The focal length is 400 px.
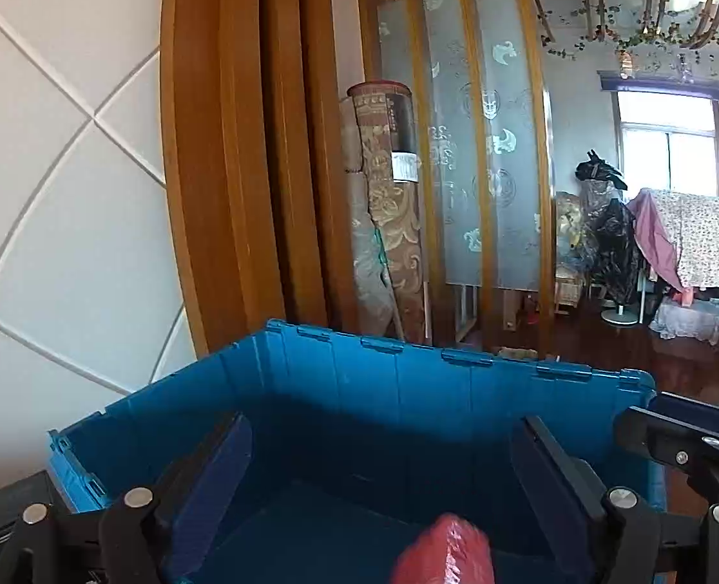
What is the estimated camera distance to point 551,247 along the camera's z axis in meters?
1.20

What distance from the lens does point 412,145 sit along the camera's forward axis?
1.23 metres

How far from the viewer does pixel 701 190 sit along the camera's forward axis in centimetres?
280.8

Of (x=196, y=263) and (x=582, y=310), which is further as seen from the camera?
(x=582, y=310)

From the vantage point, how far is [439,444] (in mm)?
490

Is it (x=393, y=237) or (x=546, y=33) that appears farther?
(x=546, y=33)

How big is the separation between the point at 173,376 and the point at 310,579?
345mm

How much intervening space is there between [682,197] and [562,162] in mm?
1335

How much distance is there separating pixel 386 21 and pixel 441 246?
0.96m

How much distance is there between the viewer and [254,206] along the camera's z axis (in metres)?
0.80

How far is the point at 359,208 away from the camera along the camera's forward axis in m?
1.16

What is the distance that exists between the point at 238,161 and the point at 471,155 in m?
0.89

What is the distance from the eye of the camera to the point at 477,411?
452 mm

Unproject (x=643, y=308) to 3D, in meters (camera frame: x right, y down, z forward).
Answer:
(2.609, 0.123, 2.961)

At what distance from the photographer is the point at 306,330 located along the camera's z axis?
586mm

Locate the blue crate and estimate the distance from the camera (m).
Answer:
(444,372), 0.469 m

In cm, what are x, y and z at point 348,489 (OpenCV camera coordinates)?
(-2.0, 32.7, 60.1)
